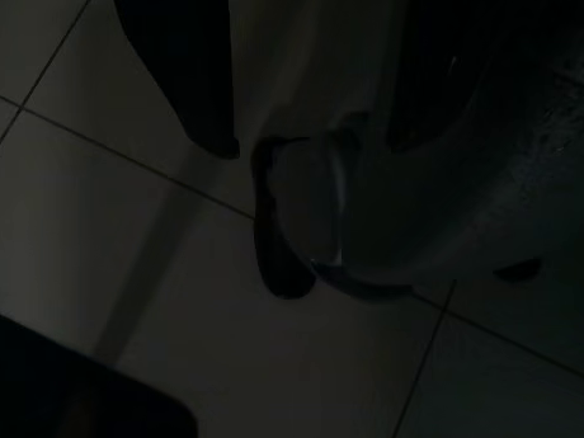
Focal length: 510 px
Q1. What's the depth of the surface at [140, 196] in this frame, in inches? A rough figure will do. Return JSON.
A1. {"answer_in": 24}

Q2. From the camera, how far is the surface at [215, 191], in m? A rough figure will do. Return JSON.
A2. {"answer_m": 0.61}

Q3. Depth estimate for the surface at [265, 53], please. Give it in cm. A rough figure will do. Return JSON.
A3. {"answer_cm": 65}

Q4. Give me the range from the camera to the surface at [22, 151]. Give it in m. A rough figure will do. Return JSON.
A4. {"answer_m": 0.61}

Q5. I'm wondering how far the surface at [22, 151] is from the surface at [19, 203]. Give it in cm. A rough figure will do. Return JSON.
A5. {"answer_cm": 7}

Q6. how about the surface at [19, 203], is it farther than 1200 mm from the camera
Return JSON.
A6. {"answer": false}

